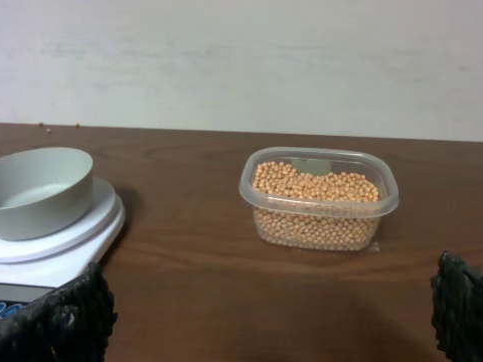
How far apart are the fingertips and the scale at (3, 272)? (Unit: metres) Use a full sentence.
Measured at the fingertips, my distance to the scale at (3, 272) is 0.31 m.
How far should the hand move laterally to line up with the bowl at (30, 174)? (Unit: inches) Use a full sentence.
The side-to-side move that centers the gripper on the bowl at (30, 174) is 10 in to the left.
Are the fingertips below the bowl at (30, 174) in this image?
Yes.
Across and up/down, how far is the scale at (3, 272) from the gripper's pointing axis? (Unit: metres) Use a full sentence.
Aligning the claw with the scale at (3, 272) in the tool frame takes 0.24 m to the left and 0.12 m down.
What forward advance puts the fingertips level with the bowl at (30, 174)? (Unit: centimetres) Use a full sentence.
The approach depth from the fingertips to the bowl at (30, 174) is about 25 cm.
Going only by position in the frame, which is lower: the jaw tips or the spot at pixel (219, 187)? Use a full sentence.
In the frame, the jaw tips appear lower than the spot at pixel (219, 187).
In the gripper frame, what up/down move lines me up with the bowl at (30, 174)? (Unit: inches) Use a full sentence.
The up/down offset of the bowl at (30, 174) from the tool axis, in the gripper's frame, is 3 in down.
